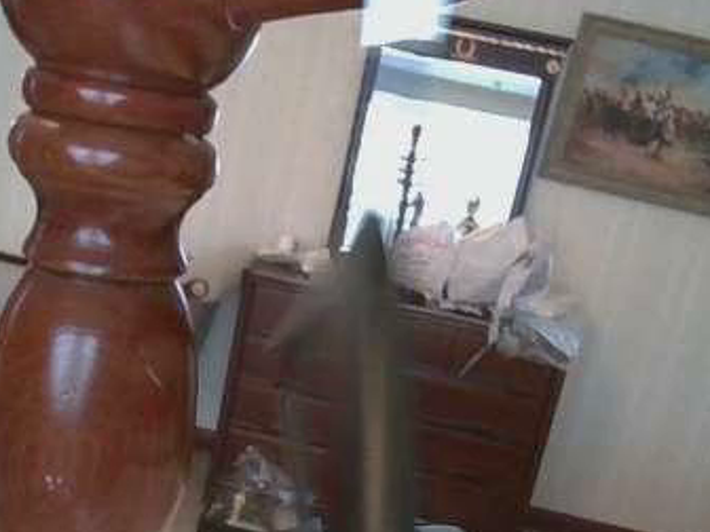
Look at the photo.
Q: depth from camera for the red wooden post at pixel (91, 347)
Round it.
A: Depth: 0.30 meters.
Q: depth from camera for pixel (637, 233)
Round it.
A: Depth: 3.28 meters.
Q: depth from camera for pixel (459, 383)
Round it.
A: Depth: 2.89 meters.
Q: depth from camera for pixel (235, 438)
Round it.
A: Depth: 2.97 meters.
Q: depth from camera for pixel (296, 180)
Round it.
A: Depth: 3.32 meters.
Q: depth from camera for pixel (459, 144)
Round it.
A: Depth: 3.25 meters.
